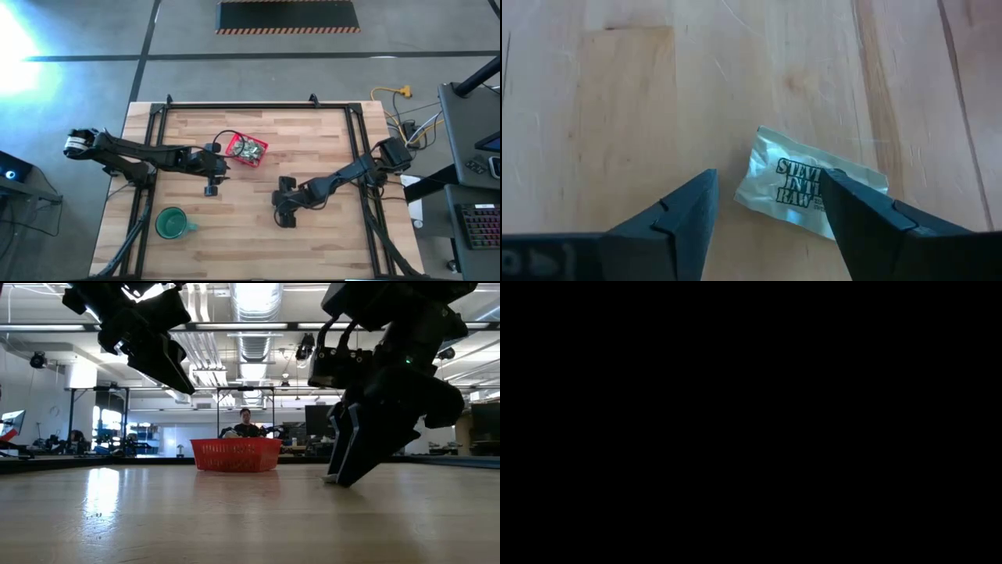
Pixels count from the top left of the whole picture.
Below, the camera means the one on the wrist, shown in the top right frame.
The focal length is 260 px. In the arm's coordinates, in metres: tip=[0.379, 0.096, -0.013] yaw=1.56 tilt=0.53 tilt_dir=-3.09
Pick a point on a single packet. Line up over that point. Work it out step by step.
Single packet: pixel (810, 190)
Spot straight below the gripper: (775, 182)
Gap right in the image ≈ 0.014 m
Gap up in the image ≈ -0.003 m
Image right, in the arm's axes = (cos(yaw), sin(yaw)) = (cos(1.56), sin(1.56)) = (0.011, 1.000)
Image up, in the arm's axes = (-sin(yaw), cos(yaw)) = (-1.000, 0.011)
Move = gap right × image right + gap up × image up = 0.014 × (0.011, 1.000) + (-0.003) × (-1.000, 0.011) = (0.003, 0.014) m
Goal = tip + move = (0.379, 0.096) + (0.003, 0.014) = (0.382, 0.110) m
Length of the move = √(0.003² + 0.014²) = 0.014 m
Already lined up (within 0.02 m)? 0.014 < 0.02, so yes
